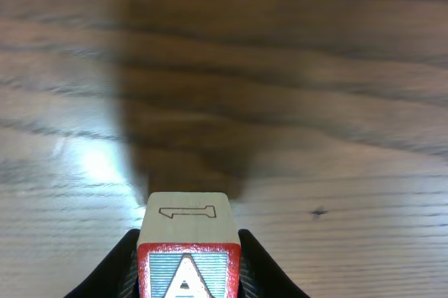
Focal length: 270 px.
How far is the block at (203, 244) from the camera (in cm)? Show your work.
Real size ~ 2.8 cm
Opposite edges: (137, 244), (239, 244)
Size in pixels = 239 - 137 = 102 px
Depth = focal length * real size / size in pixels = 270 * 2.8 / 102 = 7.4 cm
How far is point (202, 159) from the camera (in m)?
0.099
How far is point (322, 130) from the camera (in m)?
0.096
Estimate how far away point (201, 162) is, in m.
0.100
